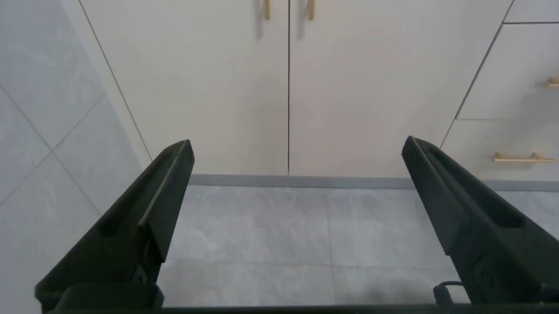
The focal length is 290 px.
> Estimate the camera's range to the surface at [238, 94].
Maybe 68.5 centimeters.
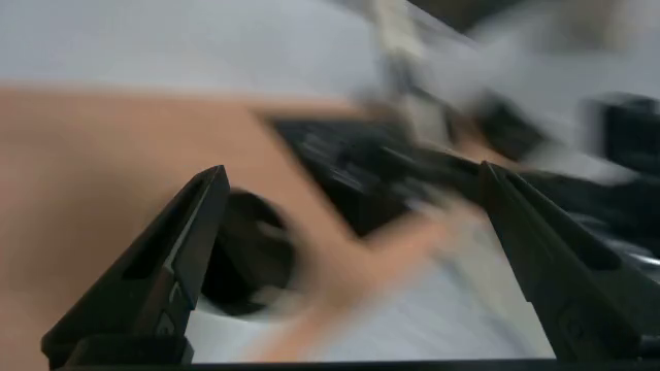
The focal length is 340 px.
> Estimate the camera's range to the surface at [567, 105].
Maybe 134.4 centimeters.
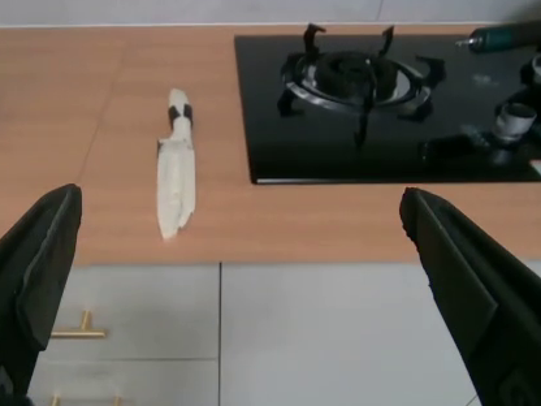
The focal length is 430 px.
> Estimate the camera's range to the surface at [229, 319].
Maybe 53.2 centimeters.
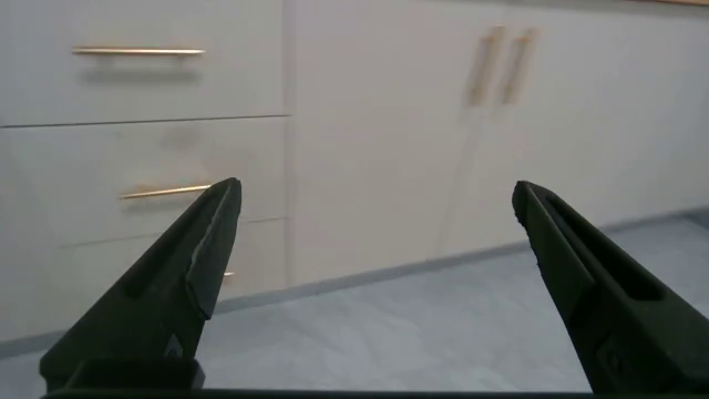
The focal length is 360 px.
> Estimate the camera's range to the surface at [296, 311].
Maybe 96.6 centimeters.
